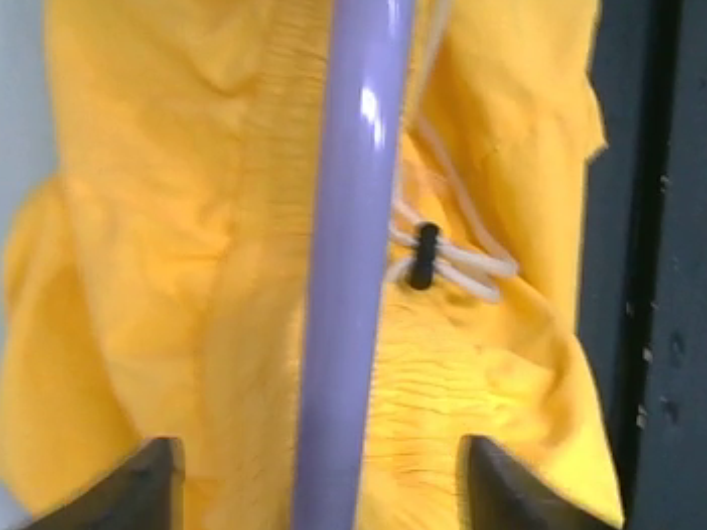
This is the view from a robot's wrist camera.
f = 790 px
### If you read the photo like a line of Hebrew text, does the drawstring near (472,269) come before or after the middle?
before

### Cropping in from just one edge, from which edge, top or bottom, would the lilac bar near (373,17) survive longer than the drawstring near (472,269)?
bottom

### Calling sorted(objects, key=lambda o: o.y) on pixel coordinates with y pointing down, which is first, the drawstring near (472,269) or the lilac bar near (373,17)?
the lilac bar

